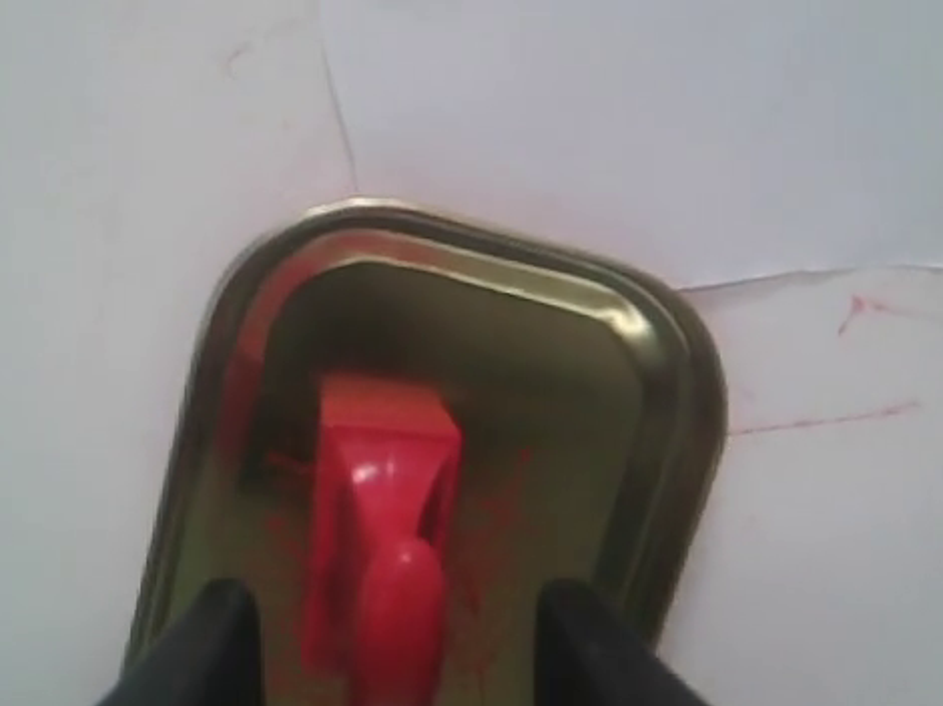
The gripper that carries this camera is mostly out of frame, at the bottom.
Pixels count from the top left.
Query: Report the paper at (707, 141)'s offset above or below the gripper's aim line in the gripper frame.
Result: up by 6.1 cm
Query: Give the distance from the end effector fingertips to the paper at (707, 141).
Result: about 10.5 cm
